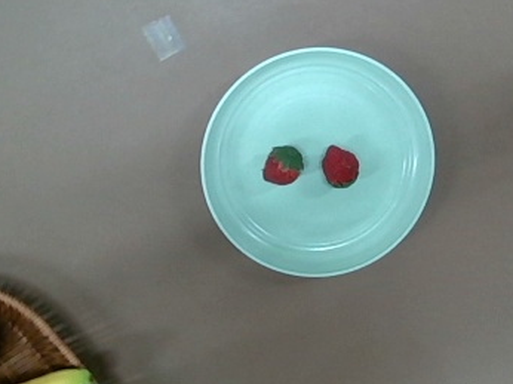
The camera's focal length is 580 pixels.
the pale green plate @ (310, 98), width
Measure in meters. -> Approx. 0.196 meters.
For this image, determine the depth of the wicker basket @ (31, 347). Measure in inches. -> Approx. 19.6 inches.
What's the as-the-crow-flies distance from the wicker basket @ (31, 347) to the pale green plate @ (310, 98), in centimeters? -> Approx. 32.4 centimeters.
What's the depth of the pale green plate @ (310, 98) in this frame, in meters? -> Approx. 0.487 meters.
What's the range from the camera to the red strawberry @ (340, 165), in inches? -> Approx. 18.5 inches.
